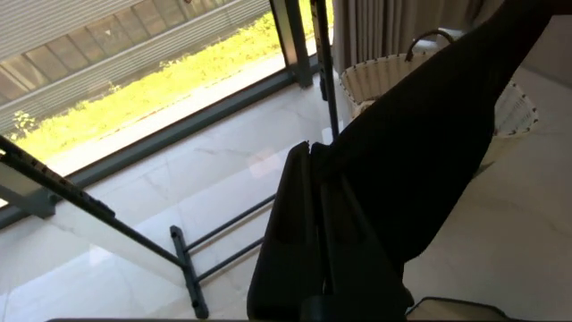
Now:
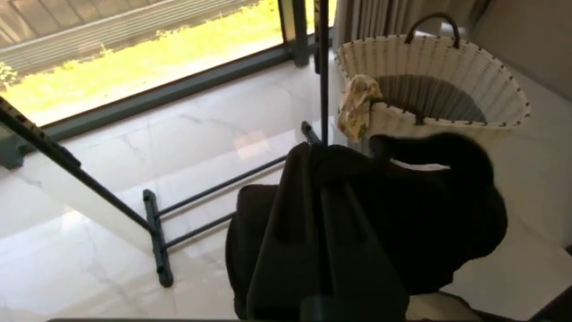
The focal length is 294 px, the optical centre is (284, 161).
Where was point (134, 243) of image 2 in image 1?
[169, 279]
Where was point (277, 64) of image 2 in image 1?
[282, 89]
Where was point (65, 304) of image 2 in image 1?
out of view
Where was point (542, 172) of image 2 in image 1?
[558, 166]
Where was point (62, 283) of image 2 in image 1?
out of view
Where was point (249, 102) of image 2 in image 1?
[260, 129]
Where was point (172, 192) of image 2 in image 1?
[197, 226]
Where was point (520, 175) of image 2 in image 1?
[536, 172]
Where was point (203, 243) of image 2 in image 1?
[232, 273]
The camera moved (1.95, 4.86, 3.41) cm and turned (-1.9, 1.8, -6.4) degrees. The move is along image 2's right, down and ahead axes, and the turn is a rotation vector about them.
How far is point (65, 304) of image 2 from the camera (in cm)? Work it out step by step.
In image 1: out of view, so can't triangulate
Depth by eye ≈ 77.5 cm
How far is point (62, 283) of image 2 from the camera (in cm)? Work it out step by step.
In image 1: out of view, so can't triangulate
Depth by eye ≈ 80.6 cm
